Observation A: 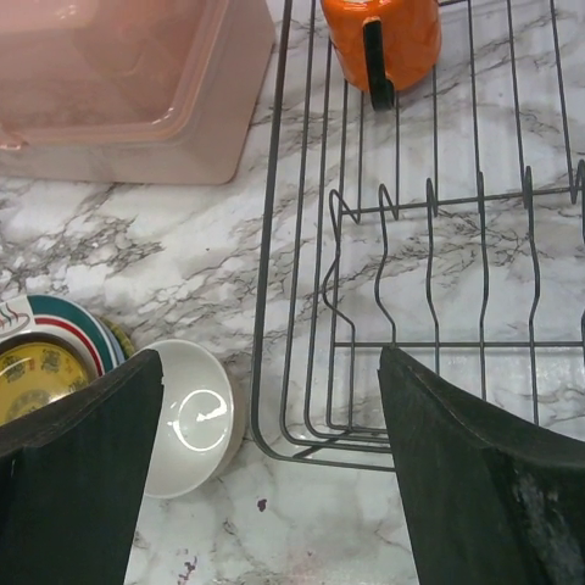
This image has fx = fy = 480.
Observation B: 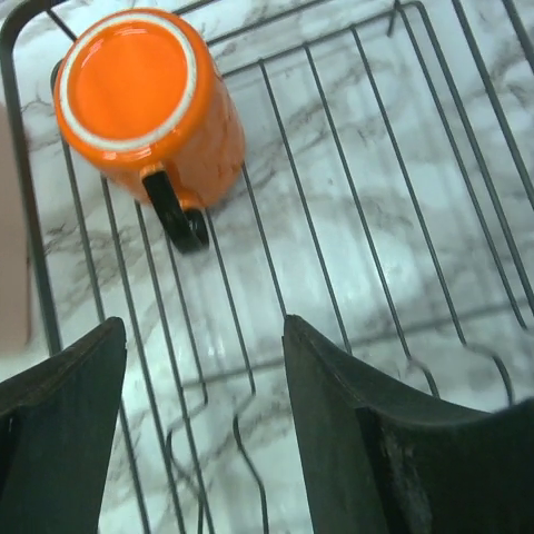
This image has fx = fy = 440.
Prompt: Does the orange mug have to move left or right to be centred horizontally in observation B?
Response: Right

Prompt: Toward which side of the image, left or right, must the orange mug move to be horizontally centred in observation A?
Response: Left

